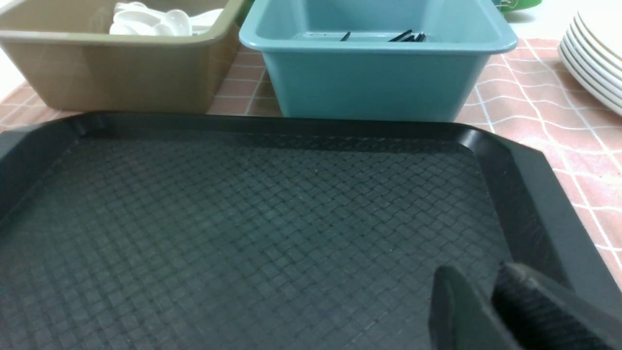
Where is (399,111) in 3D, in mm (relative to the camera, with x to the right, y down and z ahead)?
(76, -69, 420)

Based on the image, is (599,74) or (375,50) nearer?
(375,50)

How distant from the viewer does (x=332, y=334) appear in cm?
26.1

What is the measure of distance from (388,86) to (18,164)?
31.6 cm

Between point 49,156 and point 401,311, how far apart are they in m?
0.327

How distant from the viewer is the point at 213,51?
0.411 meters

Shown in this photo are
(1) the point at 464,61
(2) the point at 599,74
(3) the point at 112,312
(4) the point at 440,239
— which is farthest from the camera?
(2) the point at 599,74

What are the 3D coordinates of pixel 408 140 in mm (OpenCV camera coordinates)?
(84, -40, 416)

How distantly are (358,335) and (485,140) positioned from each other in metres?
0.218

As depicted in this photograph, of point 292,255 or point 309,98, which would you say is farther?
point 309,98

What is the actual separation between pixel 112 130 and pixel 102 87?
4.1 centimetres

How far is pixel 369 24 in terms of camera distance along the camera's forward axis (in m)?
0.627

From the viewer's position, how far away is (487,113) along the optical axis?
18.13 inches

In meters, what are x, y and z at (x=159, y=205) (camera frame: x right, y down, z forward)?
(-0.127, 0.018, 0.350)

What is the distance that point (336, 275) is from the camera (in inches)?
11.59

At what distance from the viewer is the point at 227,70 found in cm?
53.0

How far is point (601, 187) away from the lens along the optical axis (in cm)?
36.7

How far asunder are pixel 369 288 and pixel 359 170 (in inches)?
4.84

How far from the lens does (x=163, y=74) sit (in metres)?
0.406

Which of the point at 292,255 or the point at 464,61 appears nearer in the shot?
the point at 292,255

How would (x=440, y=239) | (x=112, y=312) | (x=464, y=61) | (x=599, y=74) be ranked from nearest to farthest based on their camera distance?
(x=112, y=312)
(x=440, y=239)
(x=464, y=61)
(x=599, y=74)

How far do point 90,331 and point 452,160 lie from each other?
11.98 inches

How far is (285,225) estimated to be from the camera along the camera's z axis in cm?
33.0
